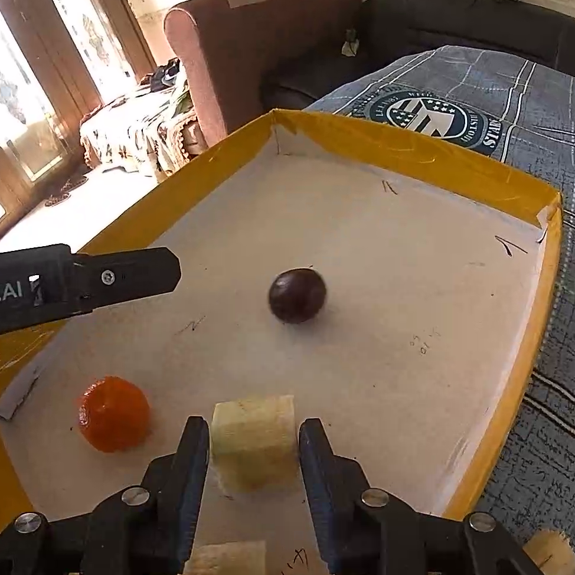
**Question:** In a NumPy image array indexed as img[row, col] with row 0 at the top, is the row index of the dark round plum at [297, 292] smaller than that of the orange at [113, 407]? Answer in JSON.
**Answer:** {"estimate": "yes"}

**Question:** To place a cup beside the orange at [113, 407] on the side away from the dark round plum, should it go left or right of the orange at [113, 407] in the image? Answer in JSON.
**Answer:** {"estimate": "left"}

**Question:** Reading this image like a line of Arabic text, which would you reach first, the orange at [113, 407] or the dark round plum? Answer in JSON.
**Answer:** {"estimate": "the dark round plum"}

